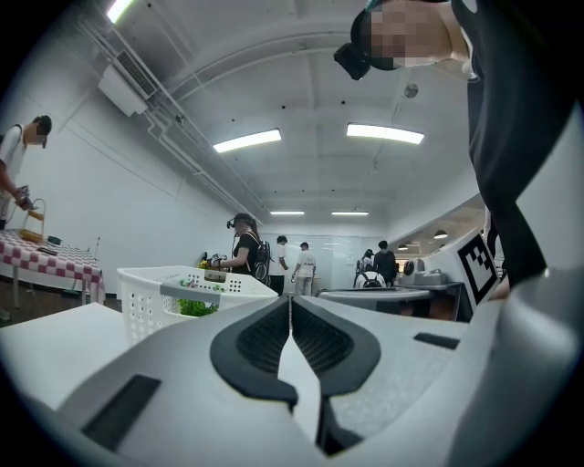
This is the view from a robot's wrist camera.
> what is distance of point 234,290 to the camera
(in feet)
1.4 feet
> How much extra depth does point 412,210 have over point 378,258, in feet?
2.0 feet
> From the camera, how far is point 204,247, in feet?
10.8 feet
